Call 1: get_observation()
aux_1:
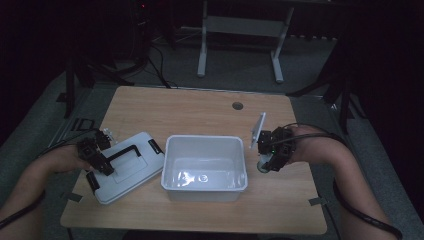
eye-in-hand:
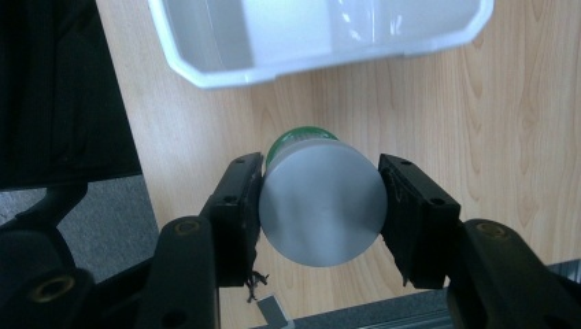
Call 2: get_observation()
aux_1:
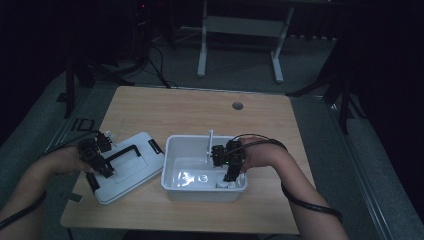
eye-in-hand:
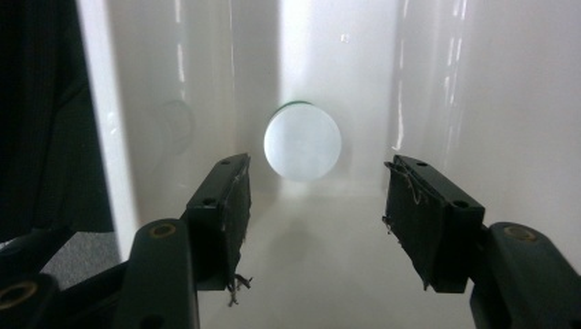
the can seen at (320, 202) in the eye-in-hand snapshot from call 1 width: 3.8 cm.
